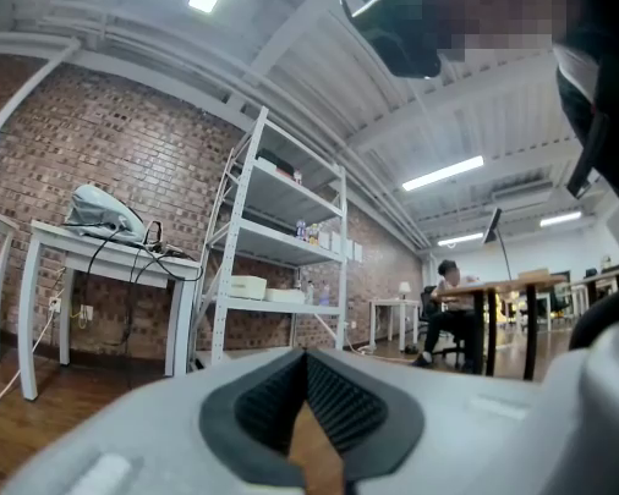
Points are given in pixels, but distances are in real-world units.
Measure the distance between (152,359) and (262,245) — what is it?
3.552 ft

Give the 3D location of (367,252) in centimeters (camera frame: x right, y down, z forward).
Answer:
(91.8, 7.3, 286.8)

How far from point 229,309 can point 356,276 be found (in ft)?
5.859

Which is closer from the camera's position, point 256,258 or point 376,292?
point 256,258

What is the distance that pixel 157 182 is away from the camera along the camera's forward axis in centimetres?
106.6

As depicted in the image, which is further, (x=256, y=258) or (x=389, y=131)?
(x=389, y=131)

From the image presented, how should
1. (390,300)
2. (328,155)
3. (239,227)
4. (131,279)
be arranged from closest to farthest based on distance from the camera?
(131,279) < (239,227) < (328,155) < (390,300)

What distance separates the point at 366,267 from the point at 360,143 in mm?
1733

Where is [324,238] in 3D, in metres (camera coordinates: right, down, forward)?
(0.189, -0.106, 2.265)

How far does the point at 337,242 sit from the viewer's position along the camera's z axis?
2.424 m

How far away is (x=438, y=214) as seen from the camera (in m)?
3.910

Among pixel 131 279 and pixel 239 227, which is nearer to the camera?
pixel 131 279

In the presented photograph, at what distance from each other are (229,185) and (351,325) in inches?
84.71

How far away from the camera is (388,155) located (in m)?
2.600

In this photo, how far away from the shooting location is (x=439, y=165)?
258.5 cm

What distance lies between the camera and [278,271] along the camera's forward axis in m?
1.674

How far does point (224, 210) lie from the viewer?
4.608ft

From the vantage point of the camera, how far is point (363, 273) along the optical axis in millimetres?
2688

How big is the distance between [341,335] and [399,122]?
2271 millimetres

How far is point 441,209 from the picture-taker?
3.714m

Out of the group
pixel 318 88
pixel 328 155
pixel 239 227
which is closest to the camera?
pixel 239 227

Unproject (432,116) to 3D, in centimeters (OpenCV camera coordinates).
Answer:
(136.1, -143.5, 161.3)

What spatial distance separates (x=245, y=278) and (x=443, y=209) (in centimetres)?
445.4
